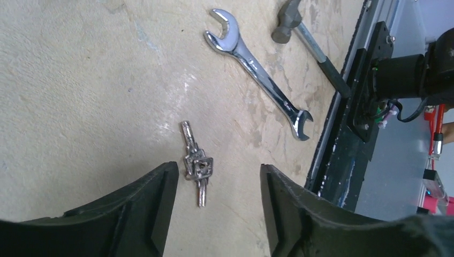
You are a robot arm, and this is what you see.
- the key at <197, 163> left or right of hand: left
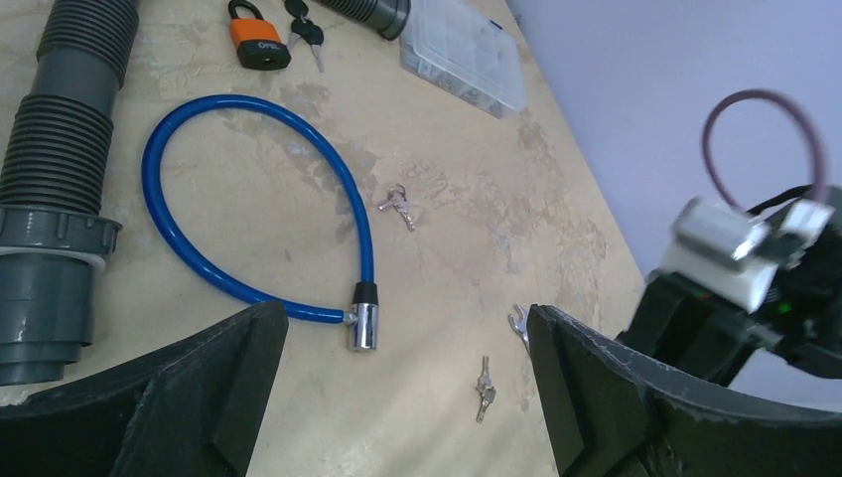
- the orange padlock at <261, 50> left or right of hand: left
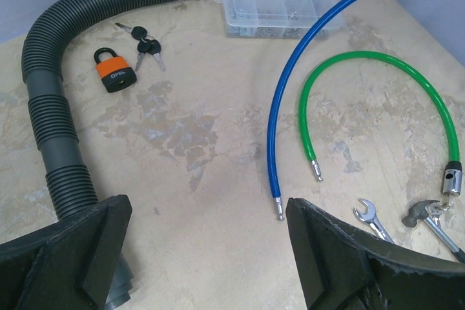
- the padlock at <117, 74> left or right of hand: left
